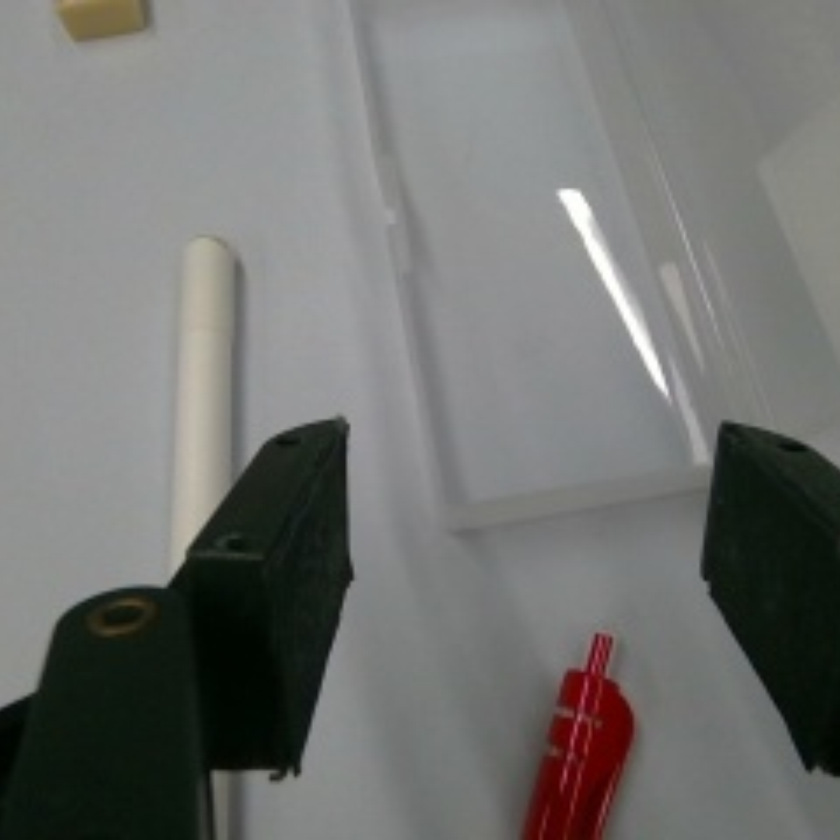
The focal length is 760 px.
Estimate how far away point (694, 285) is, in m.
0.202
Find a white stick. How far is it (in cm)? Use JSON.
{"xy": [204, 334], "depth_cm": 18.5}
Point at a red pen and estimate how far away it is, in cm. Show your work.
Location: (593, 729)
Endpoints: (552, 733), (623, 751)
Size in pixels = √((623 − 552)² + (751 − 733)²) = 73 px
Real size ≈ 1.5 cm
Depth = focal length × real size / size in pixels = 760 × 1.5 / 73 = 15.6 cm
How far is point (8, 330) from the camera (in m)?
0.197
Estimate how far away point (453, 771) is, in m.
0.158
